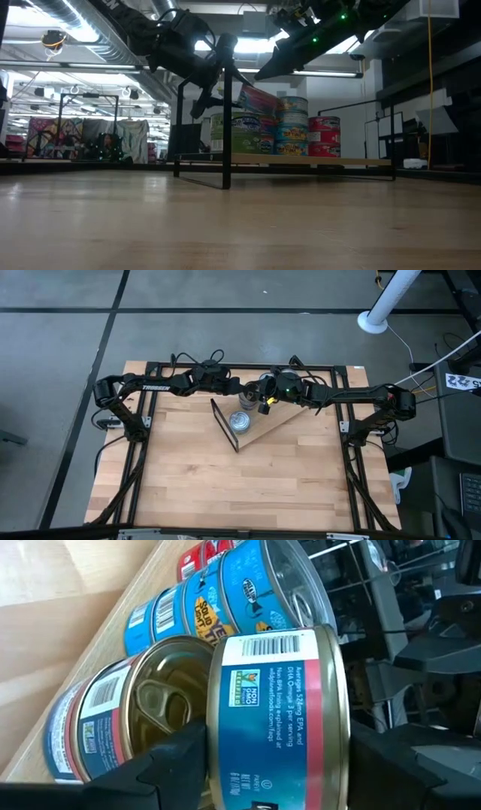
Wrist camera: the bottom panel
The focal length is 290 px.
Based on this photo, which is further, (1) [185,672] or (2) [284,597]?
(2) [284,597]

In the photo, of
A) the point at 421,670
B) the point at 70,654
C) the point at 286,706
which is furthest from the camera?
the point at 70,654

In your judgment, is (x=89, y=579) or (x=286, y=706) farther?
(x=89, y=579)

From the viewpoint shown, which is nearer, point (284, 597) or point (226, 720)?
point (226, 720)

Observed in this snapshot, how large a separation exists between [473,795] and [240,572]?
156mm

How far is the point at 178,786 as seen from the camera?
2.69 inches

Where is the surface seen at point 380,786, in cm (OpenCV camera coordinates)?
(3.4, 2.7, 7.1)

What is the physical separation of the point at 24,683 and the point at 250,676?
17.5 centimetres

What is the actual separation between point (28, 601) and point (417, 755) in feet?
0.805

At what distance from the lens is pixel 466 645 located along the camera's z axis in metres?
0.118

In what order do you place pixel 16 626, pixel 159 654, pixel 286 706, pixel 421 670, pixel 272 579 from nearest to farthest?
pixel 286 706, pixel 421 670, pixel 159 654, pixel 272 579, pixel 16 626

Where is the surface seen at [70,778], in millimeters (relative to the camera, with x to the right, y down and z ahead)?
(-91, 55, 154)

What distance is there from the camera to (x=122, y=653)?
232 mm

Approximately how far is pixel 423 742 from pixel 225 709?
0.275 feet

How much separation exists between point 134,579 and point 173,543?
69 millimetres

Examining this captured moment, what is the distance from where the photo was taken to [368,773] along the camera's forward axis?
77 millimetres

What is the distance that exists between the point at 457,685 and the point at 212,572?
0.534 ft

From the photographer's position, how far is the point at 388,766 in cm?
6.9

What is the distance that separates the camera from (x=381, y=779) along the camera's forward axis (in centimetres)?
7.1

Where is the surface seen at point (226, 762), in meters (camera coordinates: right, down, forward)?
(-0.005, 0.028, 0.093)

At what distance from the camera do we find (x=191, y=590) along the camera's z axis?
202mm

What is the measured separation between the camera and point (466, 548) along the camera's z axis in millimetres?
165

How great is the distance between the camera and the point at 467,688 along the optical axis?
0.539ft
